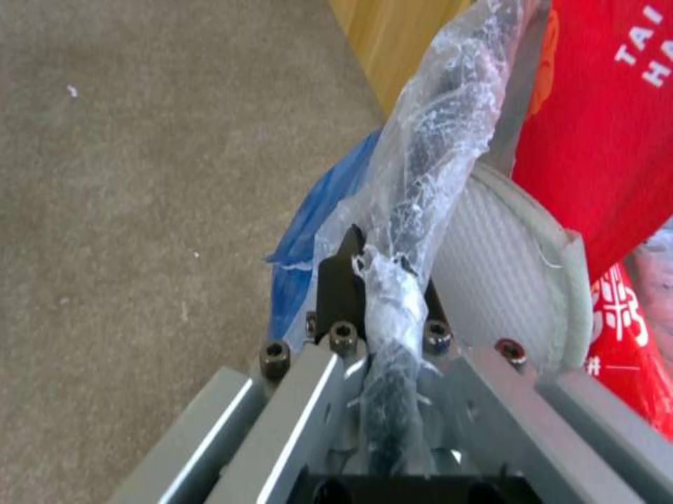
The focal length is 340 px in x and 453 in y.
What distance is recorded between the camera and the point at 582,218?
106 mm

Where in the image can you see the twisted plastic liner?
(420, 174)

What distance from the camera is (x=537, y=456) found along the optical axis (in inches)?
2.59

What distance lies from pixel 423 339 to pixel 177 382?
12.85 inches

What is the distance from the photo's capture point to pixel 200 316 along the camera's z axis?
1.273 ft

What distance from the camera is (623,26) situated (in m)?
0.090

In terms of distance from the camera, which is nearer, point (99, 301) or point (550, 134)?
point (550, 134)

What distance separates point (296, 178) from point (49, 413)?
0.346 metres

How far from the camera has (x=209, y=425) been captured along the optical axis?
72 millimetres

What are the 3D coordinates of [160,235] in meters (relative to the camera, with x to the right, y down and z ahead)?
(-0.210, -0.018, 0.408)

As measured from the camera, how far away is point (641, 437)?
6.8 cm

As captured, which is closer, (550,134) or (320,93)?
(550,134)

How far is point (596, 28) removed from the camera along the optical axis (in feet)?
0.307

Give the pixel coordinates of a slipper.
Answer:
[505,279]

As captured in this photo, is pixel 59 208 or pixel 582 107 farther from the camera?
pixel 59 208

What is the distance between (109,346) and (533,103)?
394 millimetres

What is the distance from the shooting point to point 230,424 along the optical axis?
76 millimetres

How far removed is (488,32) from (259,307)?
13.77 inches

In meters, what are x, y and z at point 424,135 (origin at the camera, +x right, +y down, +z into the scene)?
(0.031, -0.031, 0.119)
